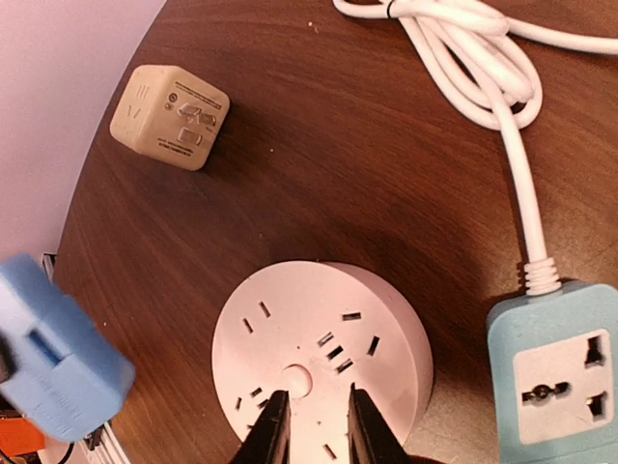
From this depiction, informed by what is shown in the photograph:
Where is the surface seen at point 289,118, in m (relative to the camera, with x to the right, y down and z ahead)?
(-0.014, -0.064, 0.182)

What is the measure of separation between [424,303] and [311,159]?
9.2 cm

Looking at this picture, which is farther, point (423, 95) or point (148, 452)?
point (148, 452)

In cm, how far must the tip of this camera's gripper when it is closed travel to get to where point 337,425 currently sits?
3.1

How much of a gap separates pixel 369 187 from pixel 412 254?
0.038 m

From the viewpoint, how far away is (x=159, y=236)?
233 mm

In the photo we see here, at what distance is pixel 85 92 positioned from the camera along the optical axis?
0.326 m

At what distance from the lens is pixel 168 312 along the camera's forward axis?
0.711ft

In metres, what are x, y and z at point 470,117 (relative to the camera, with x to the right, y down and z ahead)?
(0.069, -0.049, 0.126)

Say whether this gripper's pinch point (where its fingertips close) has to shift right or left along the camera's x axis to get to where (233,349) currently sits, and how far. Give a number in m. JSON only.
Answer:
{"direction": "left", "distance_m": 0.039}

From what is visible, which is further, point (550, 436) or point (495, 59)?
point (495, 59)

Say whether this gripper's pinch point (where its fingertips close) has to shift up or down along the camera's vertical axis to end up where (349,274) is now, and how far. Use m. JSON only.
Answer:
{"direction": "up", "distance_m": 0.038}

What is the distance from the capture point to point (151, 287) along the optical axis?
0.758 ft

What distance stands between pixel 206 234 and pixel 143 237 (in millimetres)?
82

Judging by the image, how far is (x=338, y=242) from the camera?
0.156 meters

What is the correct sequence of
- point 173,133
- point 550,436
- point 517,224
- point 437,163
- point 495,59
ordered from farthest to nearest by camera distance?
point 173,133 → point 437,163 → point 517,224 → point 495,59 → point 550,436

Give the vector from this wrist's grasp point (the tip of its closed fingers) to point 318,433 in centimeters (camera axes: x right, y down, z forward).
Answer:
(0.0, 2.8, 2.3)

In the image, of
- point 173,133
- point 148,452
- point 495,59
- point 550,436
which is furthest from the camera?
point 148,452

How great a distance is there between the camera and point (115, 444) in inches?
9.85

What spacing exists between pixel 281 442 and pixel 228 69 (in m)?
0.236

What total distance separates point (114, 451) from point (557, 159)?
441 mm

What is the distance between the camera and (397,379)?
105 millimetres

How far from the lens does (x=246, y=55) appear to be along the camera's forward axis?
0.694ft

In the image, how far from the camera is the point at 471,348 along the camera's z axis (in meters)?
0.118

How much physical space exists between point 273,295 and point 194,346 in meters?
0.101

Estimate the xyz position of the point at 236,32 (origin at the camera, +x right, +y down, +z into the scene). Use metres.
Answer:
(-0.062, -0.157, 0.224)

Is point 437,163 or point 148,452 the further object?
point 148,452
